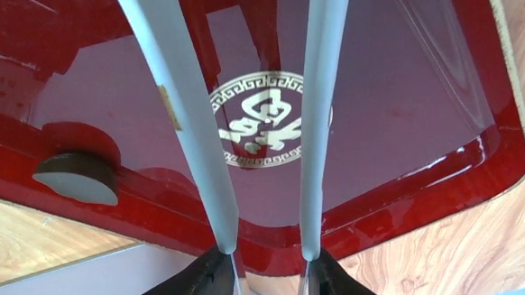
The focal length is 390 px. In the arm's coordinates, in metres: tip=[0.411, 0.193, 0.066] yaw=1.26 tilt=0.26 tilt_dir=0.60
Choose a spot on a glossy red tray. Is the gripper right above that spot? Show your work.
Glossy red tray: at (32, 88)
Spot straight below the gripper: (251, 157)
Offset right in the picture ≈ -0.064 m
Offset up in the picture ≈ 0.053 m
Picture right, in the arm's axes = (cos(yaw), sin(yaw)) = (cos(1.26), sin(1.26)) = (0.306, 0.952)
Picture up, in the arm's axes = (-sin(yaw), cos(yaw)) = (-0.952, 0.306)
Move = offset right * picture right + offset up * picture up = -0.064 * (0.306, 0.952) + 0.053 * (-0.952, 0.306) = (-0.070, -0.045) m
Target = tip + move = (0.411, 0.193) + (-0.070, -0.045) = (0.341, 0.148) m
Length of the move = sqrt((-0.070)^2 + (-0.045)^2) = 0.083 m
Lined up (within 0.02 m)? 0.083 >= 0.02, so no
